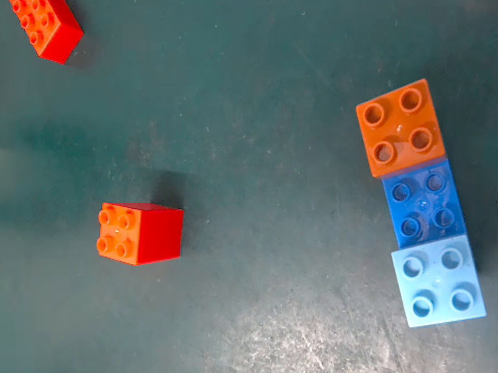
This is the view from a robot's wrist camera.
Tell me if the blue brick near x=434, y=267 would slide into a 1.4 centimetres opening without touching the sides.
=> No
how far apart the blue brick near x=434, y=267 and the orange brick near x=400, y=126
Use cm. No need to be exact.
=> 6
